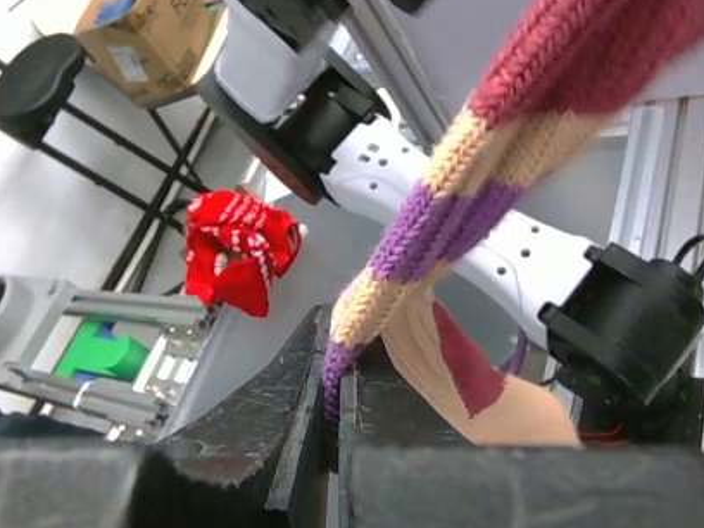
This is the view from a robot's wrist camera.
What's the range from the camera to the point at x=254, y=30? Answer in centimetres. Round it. 35
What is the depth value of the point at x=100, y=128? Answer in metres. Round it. 2.04
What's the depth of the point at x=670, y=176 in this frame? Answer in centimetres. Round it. 58
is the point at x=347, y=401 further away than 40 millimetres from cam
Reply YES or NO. YES
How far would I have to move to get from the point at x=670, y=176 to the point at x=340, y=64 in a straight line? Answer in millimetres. 309
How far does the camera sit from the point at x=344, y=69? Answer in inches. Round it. 19
